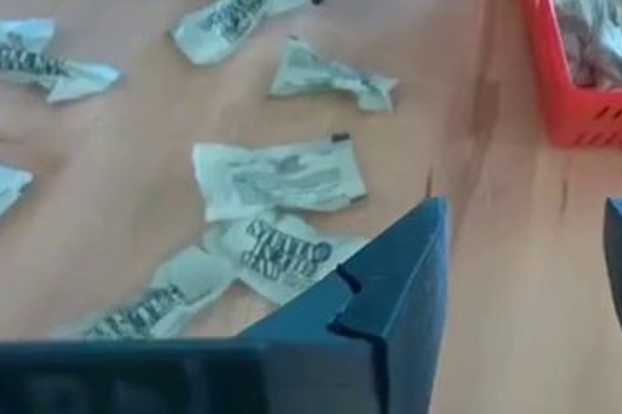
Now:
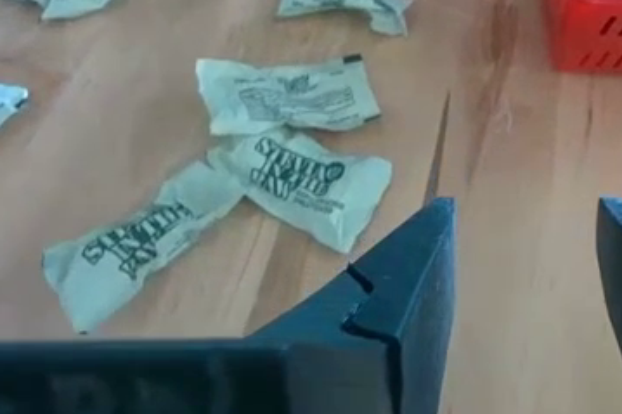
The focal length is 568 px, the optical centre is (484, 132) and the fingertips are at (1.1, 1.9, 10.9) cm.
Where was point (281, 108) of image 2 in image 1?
[272, 191]
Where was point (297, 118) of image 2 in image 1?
[286, 200]
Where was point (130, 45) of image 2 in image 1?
[129, 128]
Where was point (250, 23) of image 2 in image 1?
[243, 104]
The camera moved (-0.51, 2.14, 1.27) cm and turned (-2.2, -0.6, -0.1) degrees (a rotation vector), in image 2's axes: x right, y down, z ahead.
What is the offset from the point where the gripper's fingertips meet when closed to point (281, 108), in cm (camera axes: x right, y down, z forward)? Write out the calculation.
In image 1: (272, 191)
Lens distortion: small
Without the rotation = (272, 191) rotated by (2.2, 0.6, 0.1) degrees = (279, 168)
Disparity in y = 168 − 108 = 60 px
Pixels from centre = 168 − 132 = 36 px
Depth = (focal length × move down − pixels from centre × move ahead) / disparity = (568 × 2.14 − 36 × 1.27) / 60 = (1215.52 − 45.72) / 60 = 1169.8 / 60 = 19.5 cm
Right of the camera = (x − centre x) × depth / focal length = (281 − 484) × 19.5 / 568 = -7.0 cm
Down from the camera = (y − centre y) × depth / focal length = (108 − 132) × 19.5 / 568 = -0.8 cm
From the fingertips = (right, down, depth) − fingertips = (-7.0, -0.8, 19.5) − (1.1, 1.9, 10.9) = (-8.1, -2.7, 8.6) cm
Between the fingers? no
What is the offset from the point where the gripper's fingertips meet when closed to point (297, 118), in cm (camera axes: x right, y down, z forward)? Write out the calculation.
In image 1: (286, 200)
Lens distortion: small
Without the rotation = (286, 200) rotated by (2.2, 0.6, 0.1) degrees = (293, 177)
Disparity in y = 177 − 118 = 59 px
Pixels from centre = 177 − 132 = 45 px
Depth = (focal length × move down − pixels from centre × move ahead) / disparity = (568 × 2.14 − 45 × 1.27) / 59 = (1215.52 − 57.15) / 59 = 1158.37 / 59 = 19.6 cm
Right of the camera = (x − centre x) × depth / focal length = (297 − 484) × 19.6 / 568 = -6.5 cm
Down from the camera = (y − centre y) × depth / focal length = (118 − 132) × 19.6 / 568 = -0.5 cm
From the fingertips = (right, down, depth) − fingertips = (-6.5, -0.5, 19.6) − (1.1, 1.9, 10.9) = (-7.6, -2.4, 8.7) cm
Between the fingers? no
